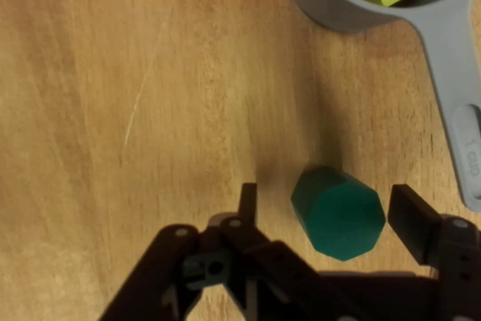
In the real scene, the green octagonal block @ (344, 220) and the wooden table @ (178, 111) are separated by 103 mm, point to point.
Measured across, the green octagonal block @ (344, 220) comes to 50 mm.
Of the wooden table @ (178, 111) and the green octagonal block @ (344, 220), the one nearer the lens is the green octagonal block.
